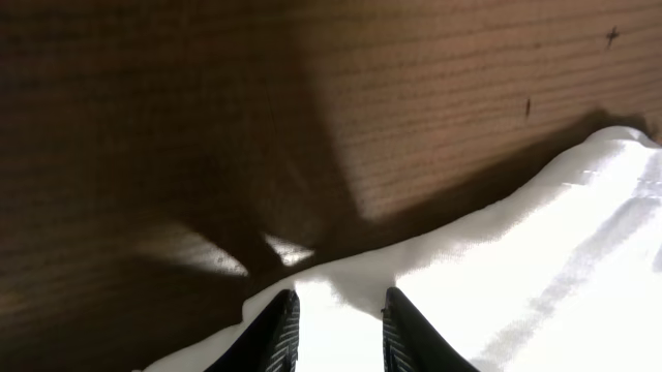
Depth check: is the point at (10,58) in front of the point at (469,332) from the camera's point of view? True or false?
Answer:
True.
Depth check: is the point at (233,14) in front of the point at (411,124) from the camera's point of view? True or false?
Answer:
True.
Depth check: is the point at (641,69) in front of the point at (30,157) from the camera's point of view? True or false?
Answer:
False.
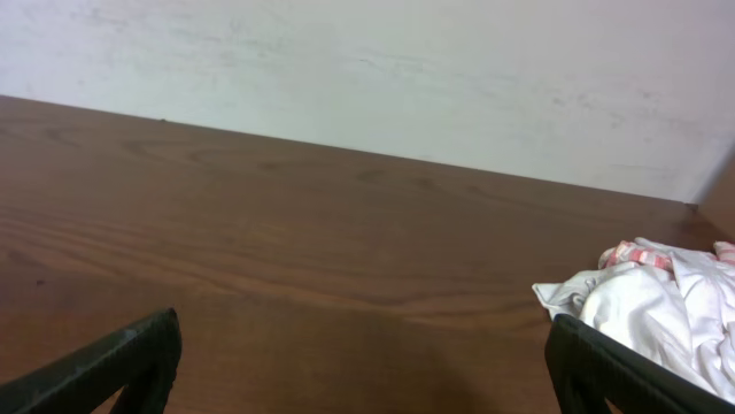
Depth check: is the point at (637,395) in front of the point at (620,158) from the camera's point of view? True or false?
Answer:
True.
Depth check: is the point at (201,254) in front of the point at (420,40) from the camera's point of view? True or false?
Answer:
True.
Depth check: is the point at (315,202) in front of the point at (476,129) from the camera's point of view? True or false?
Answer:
True.
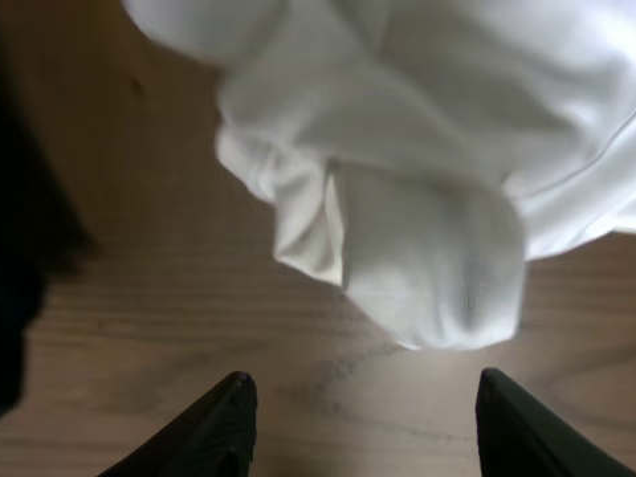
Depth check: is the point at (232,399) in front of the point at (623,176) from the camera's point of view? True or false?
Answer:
True.
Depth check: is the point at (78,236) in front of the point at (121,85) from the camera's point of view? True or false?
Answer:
False.
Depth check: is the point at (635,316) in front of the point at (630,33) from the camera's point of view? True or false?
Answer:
False.
